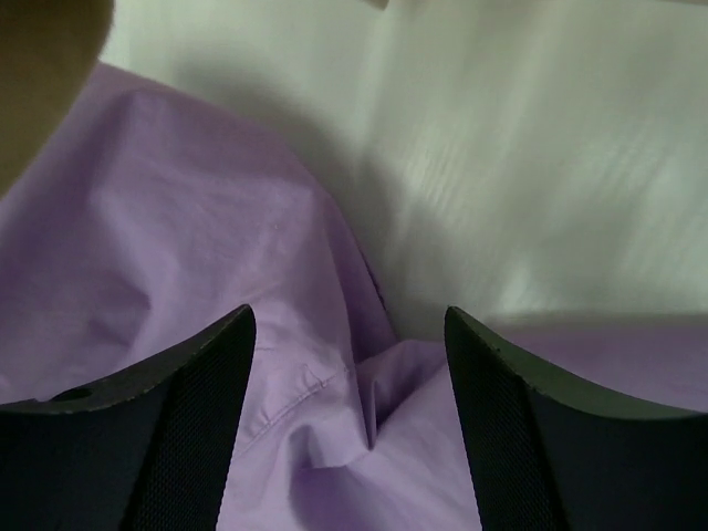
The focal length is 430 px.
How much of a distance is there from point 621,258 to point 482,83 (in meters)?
0.085

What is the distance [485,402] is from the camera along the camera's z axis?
104 mm

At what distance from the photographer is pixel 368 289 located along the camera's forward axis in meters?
0.213

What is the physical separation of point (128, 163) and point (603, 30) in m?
0.199

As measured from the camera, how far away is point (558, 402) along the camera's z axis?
0.233ft

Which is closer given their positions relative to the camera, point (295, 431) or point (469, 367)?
point (469, 367)

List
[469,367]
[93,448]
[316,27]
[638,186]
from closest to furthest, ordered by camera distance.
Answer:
[93,448] → [469,367] → [638,186] → [316,27]

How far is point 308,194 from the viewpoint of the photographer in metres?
0.193

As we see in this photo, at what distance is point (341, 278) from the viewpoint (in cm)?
20.4

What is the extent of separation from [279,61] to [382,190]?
0.096m

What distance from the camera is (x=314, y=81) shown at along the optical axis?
0.224 metres

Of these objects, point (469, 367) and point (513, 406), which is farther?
point (469, 367)

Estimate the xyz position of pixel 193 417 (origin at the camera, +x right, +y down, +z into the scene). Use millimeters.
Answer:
(-35, 33, 93)

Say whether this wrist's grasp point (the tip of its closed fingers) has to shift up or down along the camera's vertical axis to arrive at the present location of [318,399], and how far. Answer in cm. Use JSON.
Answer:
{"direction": "down", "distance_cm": 3.7}

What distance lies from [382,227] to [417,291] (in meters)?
0.036

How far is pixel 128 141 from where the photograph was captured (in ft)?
0.654

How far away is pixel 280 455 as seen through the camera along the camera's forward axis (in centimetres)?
18.0

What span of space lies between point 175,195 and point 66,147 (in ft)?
0.166

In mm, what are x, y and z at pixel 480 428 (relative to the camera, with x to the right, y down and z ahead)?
(31, 41, 108)

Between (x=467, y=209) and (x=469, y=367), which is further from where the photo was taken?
(x=467, y=209)

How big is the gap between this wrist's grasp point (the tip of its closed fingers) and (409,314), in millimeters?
73

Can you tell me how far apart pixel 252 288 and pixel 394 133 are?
96mm

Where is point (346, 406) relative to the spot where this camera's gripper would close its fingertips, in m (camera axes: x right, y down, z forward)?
(-0.001, 0.039, 0.024)

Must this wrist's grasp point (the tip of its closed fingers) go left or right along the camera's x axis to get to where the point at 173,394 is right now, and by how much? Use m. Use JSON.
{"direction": "left", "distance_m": 0.032}

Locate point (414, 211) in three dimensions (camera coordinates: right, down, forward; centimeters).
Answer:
(2.7, -2.5, 20.3)

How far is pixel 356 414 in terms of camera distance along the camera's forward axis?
174mm

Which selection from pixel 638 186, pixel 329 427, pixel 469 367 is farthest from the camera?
pixel 329 427
